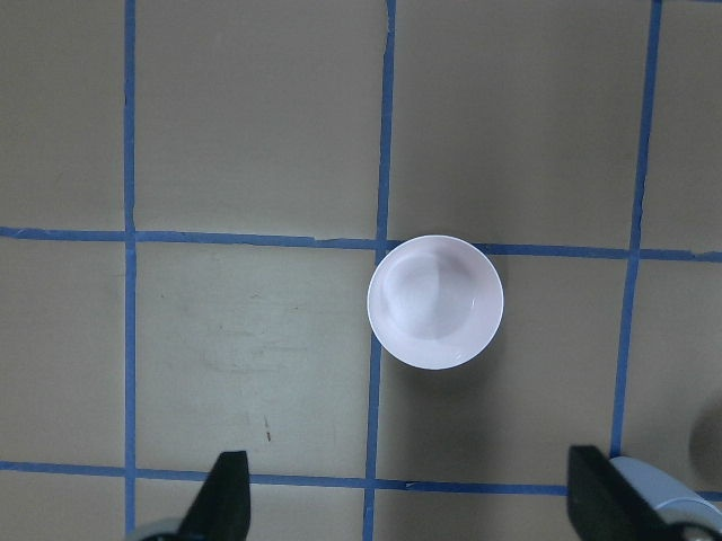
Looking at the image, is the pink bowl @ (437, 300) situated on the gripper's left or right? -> right
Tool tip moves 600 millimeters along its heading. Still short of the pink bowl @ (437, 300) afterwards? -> no
